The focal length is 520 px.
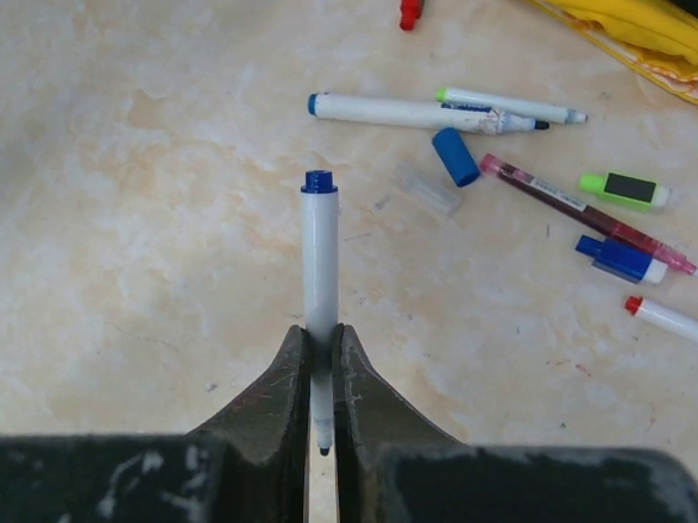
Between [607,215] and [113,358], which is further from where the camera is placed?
[113,358]

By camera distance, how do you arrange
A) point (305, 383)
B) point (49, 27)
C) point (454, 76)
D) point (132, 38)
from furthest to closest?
point (49, 27) > point (132, 38) > point (454, 76) > point (305, 383)

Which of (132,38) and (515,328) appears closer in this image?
(515,328)

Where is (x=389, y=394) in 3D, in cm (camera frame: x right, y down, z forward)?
(0.7, 2.5, 9.6)

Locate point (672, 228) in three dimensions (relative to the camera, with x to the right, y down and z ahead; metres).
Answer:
(0.161, -0.016, 0.257)

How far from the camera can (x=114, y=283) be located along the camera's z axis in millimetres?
331

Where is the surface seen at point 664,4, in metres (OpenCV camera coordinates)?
(0.160, -0.131, 0.262)

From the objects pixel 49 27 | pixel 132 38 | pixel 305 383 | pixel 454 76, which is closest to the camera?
pixel 305 383

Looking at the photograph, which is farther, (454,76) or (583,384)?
(454,76)

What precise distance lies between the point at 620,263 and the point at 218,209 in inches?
9.02

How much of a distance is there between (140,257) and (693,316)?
31.2 cm

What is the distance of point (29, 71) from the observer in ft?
1.317

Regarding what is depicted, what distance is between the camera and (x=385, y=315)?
28.1 cm

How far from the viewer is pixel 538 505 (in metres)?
0.032

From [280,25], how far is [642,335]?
0.953 feet

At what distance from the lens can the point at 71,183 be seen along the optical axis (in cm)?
36.2

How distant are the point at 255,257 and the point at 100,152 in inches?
5.93

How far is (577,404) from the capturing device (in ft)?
0.811

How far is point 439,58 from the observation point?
0.313 metres

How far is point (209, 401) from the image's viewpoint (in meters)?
0.294

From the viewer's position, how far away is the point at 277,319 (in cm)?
29.6

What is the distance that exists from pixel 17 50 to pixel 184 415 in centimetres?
33.5

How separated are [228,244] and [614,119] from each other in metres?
0.230
